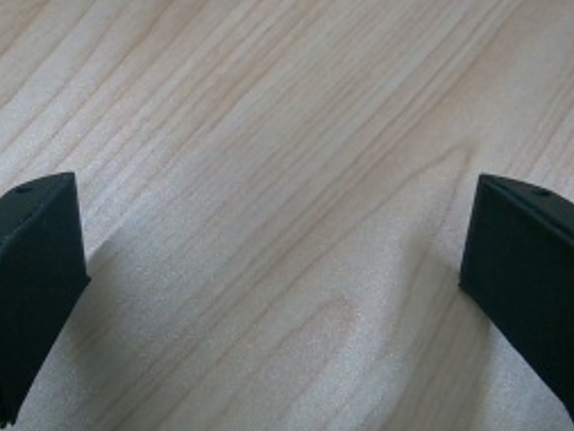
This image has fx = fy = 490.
[request] Range to the spot at (216, 121)?
[reply] 118 mm
[request] In this picture, how far from the camera is the spot at (552, 123)?
[reply] 126 mm
[request] If I'm looking through this camera, how far away is the spot at (520, 320)?
[reply] 84 mm
[request] Say the depth of the spot at (14, 382).
[reply] 61 mm
[request] Estimate how far the spot at (14, 382) lies from the spot at (520, 320) in the physical scene.
[reply] 76 mm
[request] which one closer to camera, the spot at (282, 184) or the spot at (284, 12)?
[reply] the spot at (282, 184)
